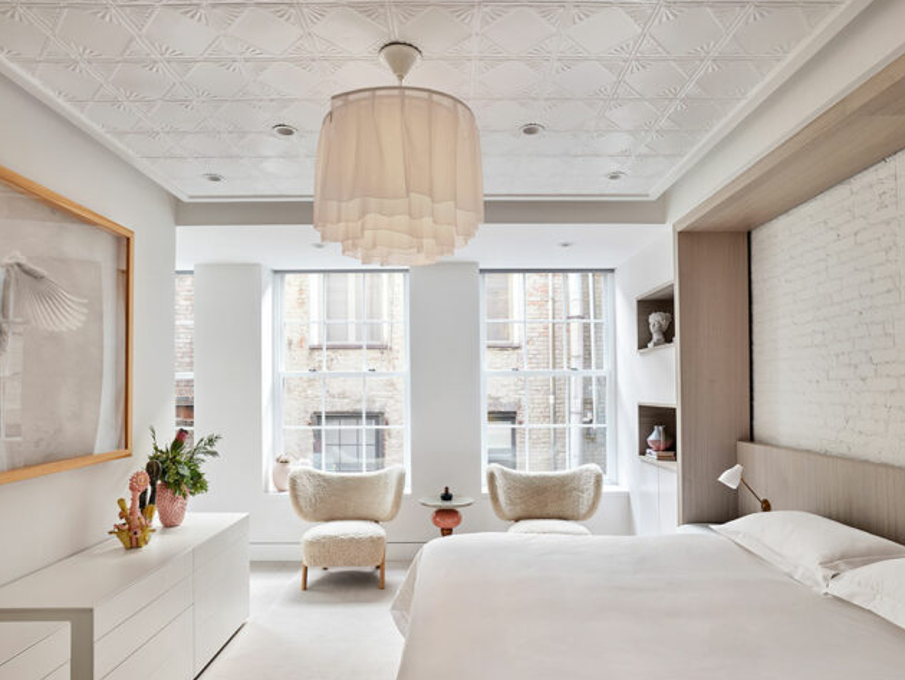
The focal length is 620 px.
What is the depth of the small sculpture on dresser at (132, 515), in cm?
297.1
